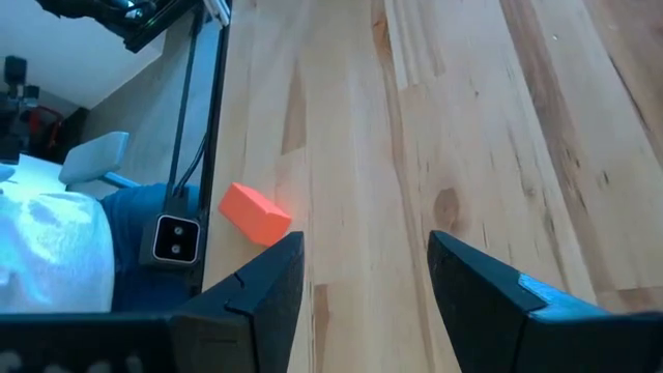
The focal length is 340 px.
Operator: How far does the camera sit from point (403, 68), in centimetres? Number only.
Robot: 27.9
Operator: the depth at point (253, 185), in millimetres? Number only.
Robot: 337
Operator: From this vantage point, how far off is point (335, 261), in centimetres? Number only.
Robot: 26.0
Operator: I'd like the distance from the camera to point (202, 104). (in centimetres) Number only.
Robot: 215.2
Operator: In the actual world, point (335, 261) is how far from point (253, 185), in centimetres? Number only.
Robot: 12.7
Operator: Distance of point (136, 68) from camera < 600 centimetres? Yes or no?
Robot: yes
